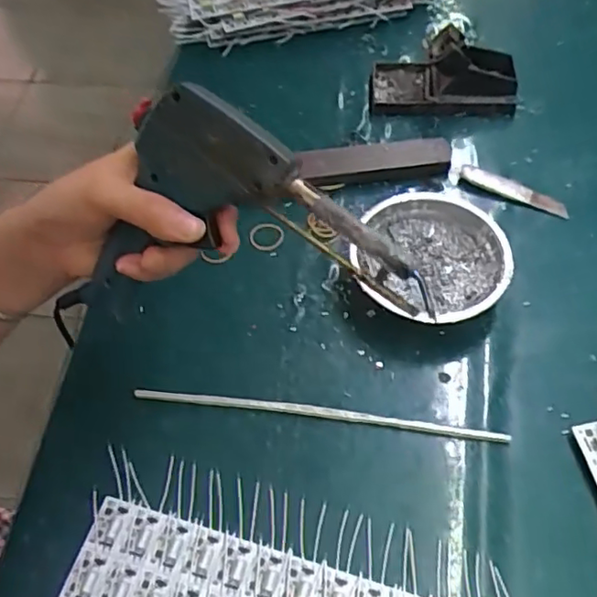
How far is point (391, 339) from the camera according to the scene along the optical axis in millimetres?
497

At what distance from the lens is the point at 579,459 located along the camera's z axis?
438 millimetres

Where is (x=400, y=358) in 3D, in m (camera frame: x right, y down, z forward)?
(0.082, 0.048, 0.489)

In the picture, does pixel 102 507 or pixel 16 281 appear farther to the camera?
pixel 102 507

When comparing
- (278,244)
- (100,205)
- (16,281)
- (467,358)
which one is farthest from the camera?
(278,244)

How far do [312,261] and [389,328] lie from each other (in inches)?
3.62

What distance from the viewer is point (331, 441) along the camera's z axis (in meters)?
0.45

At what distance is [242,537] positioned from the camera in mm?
413

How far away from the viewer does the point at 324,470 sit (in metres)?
0.43

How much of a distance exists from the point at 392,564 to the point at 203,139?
29.4cm

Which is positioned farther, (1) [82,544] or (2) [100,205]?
(1) [82,544]

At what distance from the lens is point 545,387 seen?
0.47 meters

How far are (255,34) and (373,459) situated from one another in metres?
0.49

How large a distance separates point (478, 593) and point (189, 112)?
1.134ft

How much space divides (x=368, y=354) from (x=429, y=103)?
29.9cm

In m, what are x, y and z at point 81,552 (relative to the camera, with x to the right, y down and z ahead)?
(-0.146, 0.170, 0.408)

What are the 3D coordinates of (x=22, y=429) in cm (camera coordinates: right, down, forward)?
(-60.7, 28.9, 133.9)

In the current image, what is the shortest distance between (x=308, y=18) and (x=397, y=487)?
518 mm

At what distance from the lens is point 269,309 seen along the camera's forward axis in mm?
508

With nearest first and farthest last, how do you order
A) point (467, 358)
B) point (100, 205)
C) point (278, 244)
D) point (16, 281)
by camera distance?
point (100, 205), point (16, 281), point (467, 358), point (278, 244)

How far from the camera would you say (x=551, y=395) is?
0.47 m

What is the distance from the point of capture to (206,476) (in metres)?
0.43

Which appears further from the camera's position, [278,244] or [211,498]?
[278,244]
